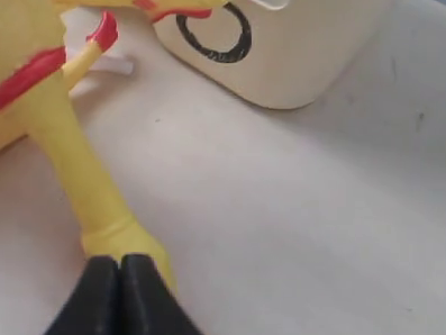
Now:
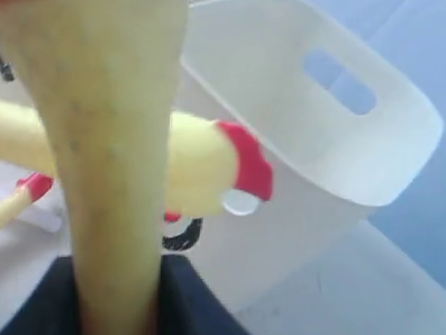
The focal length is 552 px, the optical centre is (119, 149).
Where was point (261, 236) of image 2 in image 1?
[298, 21]
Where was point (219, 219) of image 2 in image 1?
[259, 17]
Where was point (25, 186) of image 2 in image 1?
[93, 39]
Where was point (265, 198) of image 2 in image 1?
out of view
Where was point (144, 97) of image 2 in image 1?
out of view
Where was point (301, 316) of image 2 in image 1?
[376, 99]
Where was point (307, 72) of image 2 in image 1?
out of view
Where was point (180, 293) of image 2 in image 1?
on the gripper
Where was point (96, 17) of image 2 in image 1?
out of view
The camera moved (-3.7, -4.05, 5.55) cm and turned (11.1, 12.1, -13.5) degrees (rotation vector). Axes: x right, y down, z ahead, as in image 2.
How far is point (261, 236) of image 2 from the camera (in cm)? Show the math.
In image 1: (298, 21)
Lens distortion: small
With the camera's turn undone = (298, 21) rotated by (-11.1, -12.1, 13.5) degrees = (185, 162)
Shift in x = 185 - 261 = -76 px
Pixels from centre = 185 - 119 = 66 px
Depth = (focal length * move right - pixels from centre * move ahead) / shift = (552 * (-3.7) - 66 * 5.55) / (-76) = (-2042.4 - 366.3) / (-76) = -2408.7 / (-76) = 31.7 cm
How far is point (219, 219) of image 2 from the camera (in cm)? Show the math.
In image 1: (259, 17)
Lens distortion: small
With the camera's turn undone = (259, 17) rotated by (-11.1, -12.1, 13.5) degrees = (152, 149)
Shift in y = 149 - 219 = -70 px
Pixels from centre = 149 - 149 = 0 px
Depth = (focal length * move down - pixels from centre * move ahead) / shift = (552 * (-4.05) - 0 * 5.55) / (-70) = (-2235.6 - 0) / (-70) = -2235.6 / (-70) = 31.9 cm
